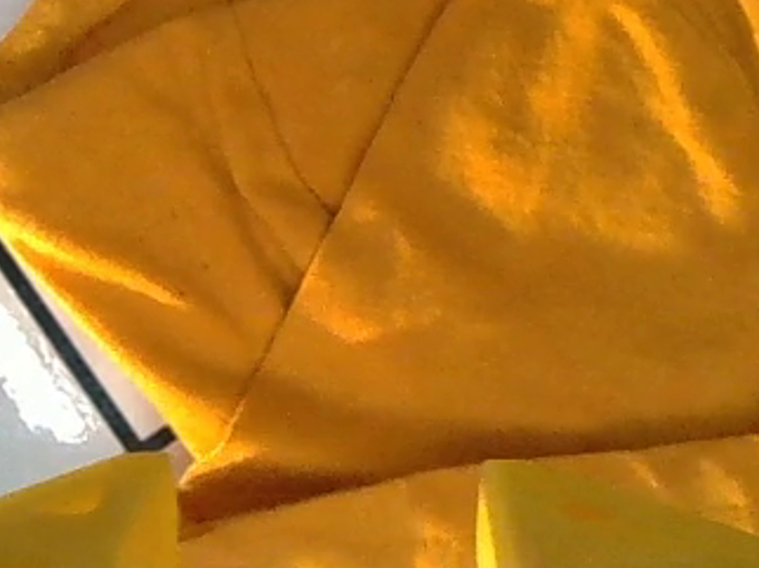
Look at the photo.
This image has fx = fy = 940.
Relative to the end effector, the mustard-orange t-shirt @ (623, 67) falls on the right.
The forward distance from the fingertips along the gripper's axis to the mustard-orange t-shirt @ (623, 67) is 11cm.
